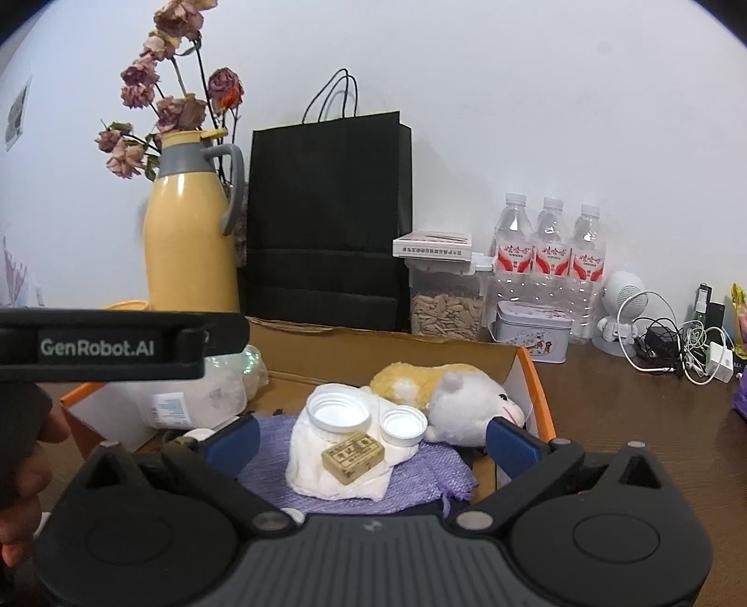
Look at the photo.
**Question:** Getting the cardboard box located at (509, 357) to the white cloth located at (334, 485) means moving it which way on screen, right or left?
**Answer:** Left.

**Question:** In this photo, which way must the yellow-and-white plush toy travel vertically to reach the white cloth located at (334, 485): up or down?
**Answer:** Down.

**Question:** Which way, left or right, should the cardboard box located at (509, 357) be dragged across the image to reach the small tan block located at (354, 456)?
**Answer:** Left.

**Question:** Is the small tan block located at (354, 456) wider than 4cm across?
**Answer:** No.

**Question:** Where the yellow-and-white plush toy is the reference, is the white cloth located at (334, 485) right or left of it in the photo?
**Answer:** Left.

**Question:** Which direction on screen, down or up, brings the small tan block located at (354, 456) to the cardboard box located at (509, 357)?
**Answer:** Up.

